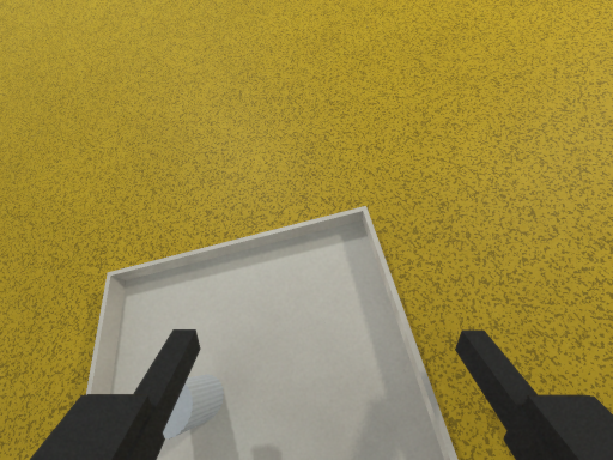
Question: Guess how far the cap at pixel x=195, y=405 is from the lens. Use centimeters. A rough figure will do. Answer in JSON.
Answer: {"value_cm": 11}

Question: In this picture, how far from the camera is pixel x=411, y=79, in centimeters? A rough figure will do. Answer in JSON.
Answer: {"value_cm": 22}

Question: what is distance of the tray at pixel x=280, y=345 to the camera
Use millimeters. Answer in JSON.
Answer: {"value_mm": 143}

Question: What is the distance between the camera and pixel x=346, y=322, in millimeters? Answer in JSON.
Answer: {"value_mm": 142}

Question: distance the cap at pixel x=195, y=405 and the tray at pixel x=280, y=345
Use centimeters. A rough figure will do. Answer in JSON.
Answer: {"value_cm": 5}

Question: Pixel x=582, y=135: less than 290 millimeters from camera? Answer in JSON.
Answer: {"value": true}

